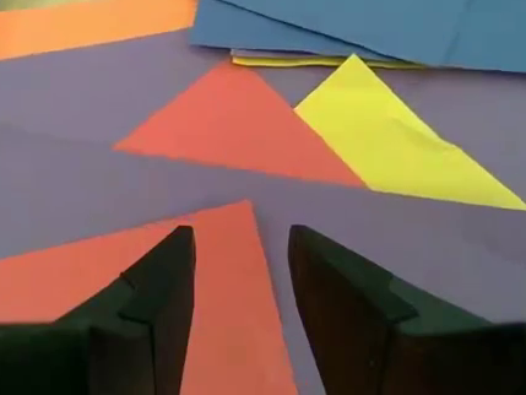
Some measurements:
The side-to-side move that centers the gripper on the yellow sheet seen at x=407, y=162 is 0.078 m to the right.
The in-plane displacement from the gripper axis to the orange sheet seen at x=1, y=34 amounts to 0.129 m to the left and 0.055 m up.
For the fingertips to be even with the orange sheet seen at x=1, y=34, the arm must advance 0.141 m.
